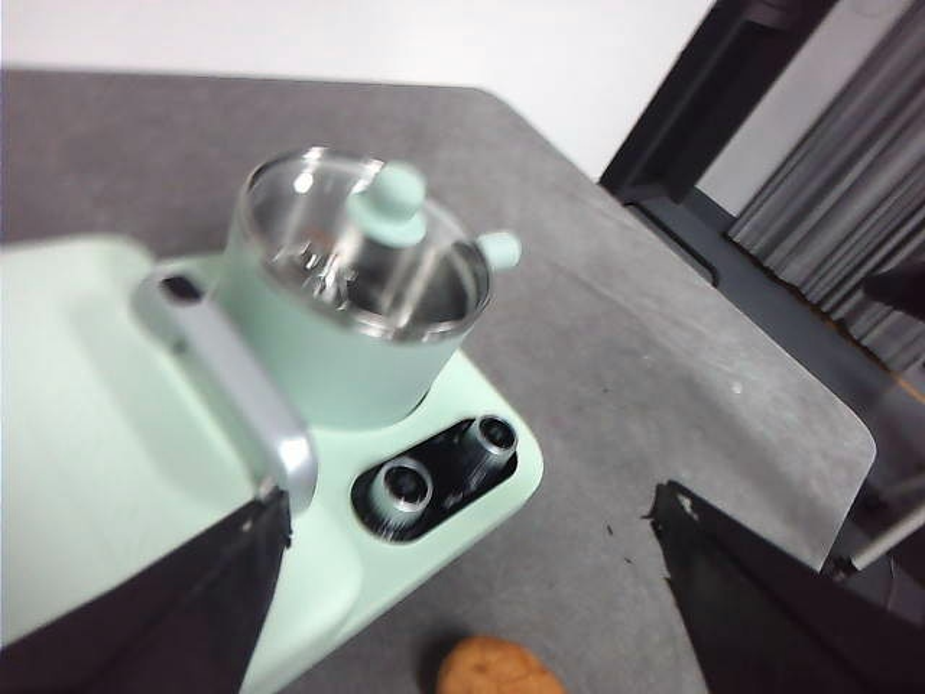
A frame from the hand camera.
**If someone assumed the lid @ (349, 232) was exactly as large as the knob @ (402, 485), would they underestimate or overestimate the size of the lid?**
underestimate

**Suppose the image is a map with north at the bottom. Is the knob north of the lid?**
yes

